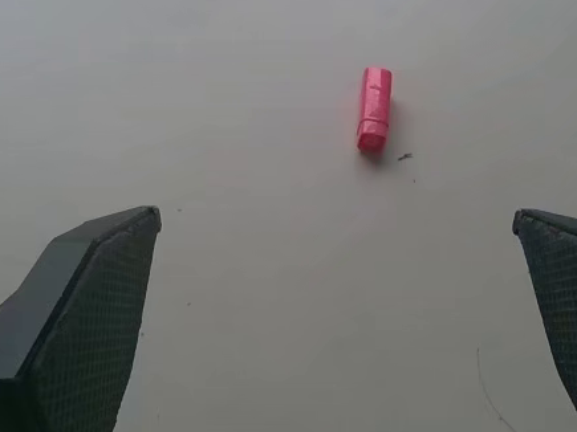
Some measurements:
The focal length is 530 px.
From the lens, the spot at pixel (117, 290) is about 3.1 inches away.
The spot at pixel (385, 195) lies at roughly 6.8 inches from the camera.
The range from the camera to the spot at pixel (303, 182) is 6.9 inches.
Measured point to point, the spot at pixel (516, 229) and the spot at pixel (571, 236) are 0.9 inches apart.
